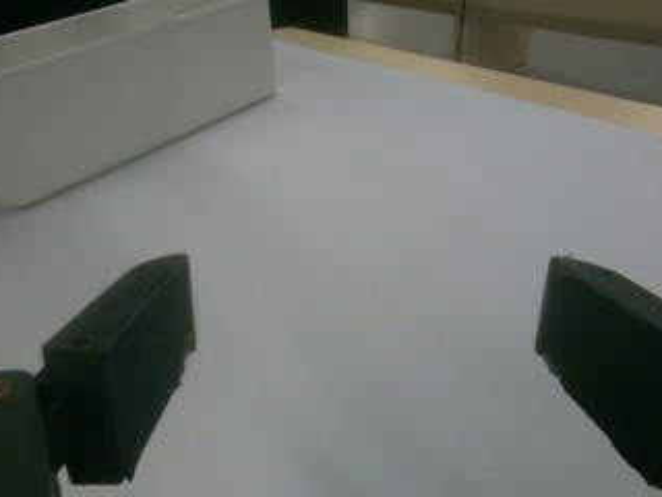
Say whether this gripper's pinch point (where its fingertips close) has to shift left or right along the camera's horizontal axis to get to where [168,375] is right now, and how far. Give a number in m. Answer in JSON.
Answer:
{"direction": "left", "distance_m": 0.037}

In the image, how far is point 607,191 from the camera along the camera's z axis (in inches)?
11.62

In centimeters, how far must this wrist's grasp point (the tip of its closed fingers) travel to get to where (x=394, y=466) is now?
10.6

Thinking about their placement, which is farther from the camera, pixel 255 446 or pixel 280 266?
pixel 280 266

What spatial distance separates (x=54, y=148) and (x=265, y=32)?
0.665 ft

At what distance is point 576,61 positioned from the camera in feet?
7.260

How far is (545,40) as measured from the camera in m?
2.258

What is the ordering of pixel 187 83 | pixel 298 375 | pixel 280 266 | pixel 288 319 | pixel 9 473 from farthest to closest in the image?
pixel 187 83, pixel 280 266, pixel 288 319, pixel 298 375, pixel 9 473

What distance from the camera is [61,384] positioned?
6.2 centimetres

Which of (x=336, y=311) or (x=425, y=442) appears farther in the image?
(x=336, y=311)

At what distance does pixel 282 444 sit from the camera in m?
0.189

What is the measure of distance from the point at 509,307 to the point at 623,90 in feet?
7.098

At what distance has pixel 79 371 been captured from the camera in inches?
2.43

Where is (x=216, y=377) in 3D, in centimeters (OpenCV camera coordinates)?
(-5.5, 6.2, 21.5)

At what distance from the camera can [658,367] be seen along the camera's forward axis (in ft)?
0.227

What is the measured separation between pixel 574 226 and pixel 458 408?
14.6 centimetres

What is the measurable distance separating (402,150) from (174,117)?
19.3 cm

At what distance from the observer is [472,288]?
0.244 meters

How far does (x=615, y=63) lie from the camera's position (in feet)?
6.954

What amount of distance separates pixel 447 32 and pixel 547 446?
271.5 cm

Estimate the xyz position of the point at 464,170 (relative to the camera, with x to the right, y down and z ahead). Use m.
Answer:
(0.096, -0.056, 0.326)

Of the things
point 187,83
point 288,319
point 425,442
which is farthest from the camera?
point 187,83

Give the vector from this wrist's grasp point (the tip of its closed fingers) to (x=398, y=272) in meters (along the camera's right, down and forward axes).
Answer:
(0.031, 0.007, 0.144)

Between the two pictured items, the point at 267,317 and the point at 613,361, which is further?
the point at 267,317

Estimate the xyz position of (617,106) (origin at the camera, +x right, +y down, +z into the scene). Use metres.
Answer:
(0.266, -0.132, 0.419)

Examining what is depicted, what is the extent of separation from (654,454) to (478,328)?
15.5cm

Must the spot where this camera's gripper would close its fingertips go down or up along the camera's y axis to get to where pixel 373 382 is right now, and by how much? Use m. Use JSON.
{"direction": "down", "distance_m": 0.055}
